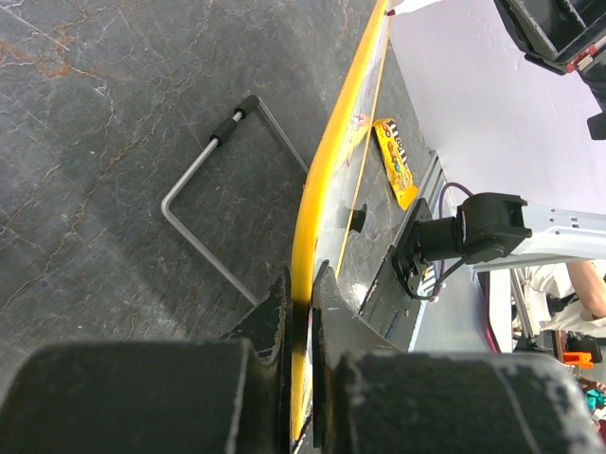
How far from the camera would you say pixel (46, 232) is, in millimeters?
Close to 176 mm.
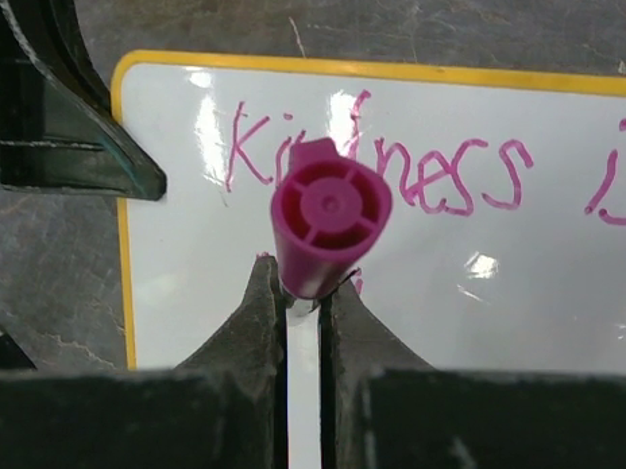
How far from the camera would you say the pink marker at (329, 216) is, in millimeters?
Close to 63 mm.
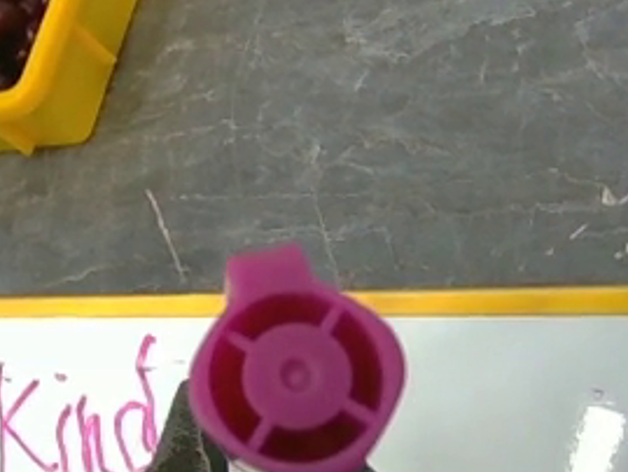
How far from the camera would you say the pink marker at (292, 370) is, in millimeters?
Close to 80 mm.
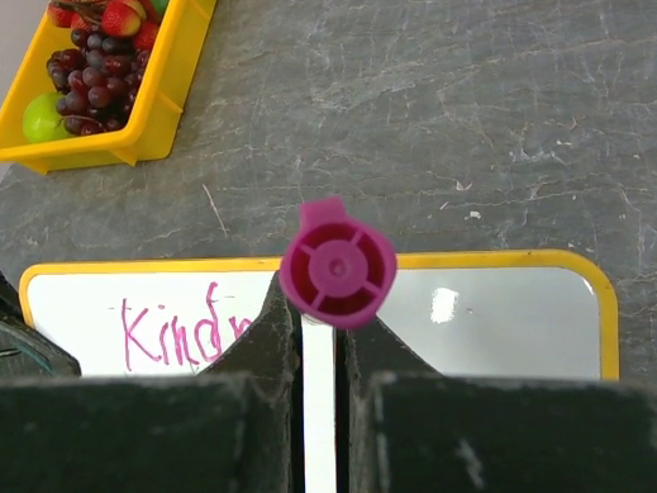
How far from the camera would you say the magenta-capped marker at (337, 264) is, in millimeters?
Close to 80 mm.
